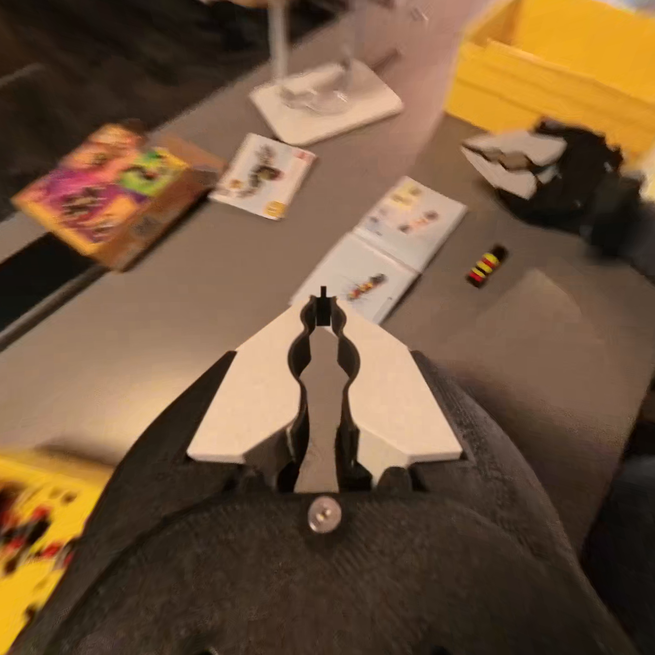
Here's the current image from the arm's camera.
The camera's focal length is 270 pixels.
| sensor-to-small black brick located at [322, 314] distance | 14.7 cm |
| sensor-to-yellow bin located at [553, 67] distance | 34.7 cm |
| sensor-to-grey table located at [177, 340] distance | 31.7 cm |
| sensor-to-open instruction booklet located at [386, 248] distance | 36.2 cm |
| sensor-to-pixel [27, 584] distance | 23.3 cm |
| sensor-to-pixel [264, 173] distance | 40.7 cm |
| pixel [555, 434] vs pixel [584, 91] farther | pixel [584, 91] |
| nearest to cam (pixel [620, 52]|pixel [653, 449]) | pixel [653, 449] |
